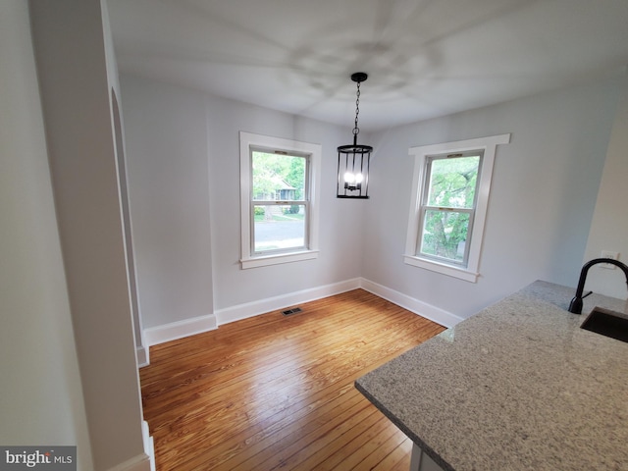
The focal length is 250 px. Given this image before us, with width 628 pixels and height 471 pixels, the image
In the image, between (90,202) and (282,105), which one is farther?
(282,105)

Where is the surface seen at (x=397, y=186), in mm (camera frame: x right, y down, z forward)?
(1176, -681, 3436)

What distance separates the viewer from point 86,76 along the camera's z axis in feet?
3.13

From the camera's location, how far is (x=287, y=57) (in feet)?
5.78

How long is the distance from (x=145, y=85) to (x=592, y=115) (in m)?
3.71

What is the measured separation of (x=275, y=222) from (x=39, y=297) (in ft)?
8.41

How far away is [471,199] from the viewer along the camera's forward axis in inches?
109

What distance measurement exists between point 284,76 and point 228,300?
2.41m

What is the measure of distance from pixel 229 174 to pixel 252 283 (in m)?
1.34

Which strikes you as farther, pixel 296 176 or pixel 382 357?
pixel 296 176

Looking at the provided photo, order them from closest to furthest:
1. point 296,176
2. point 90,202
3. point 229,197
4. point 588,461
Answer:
1. point 588,461
2. point 90,202
3. point 229,197
4. point 296,176

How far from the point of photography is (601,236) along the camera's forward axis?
5.89 ft

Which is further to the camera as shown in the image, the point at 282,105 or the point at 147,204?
the point at 282,105

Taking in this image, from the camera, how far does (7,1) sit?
645 mm

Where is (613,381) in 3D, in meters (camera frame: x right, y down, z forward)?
(1.14, 0.55, 0.93)

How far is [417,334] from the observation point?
2811 mm

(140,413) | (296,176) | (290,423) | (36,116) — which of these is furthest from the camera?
(296,176)

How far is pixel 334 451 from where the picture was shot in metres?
1.52

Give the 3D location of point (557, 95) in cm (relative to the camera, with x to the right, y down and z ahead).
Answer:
(209, -120, 210)

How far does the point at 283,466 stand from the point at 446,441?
1.19 metres

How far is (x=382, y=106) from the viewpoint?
2.65 metres

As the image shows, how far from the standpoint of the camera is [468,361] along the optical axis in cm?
104

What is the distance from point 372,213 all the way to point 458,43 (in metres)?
2.48
